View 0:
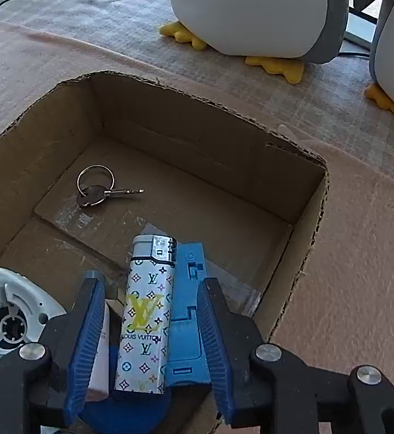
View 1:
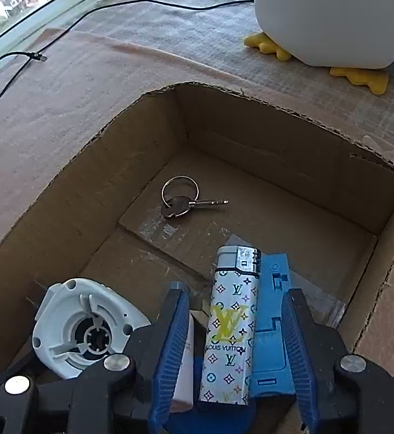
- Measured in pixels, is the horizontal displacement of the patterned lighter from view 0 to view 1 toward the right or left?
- Right
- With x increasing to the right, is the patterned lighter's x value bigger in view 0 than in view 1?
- No
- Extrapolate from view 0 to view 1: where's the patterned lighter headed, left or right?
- Right
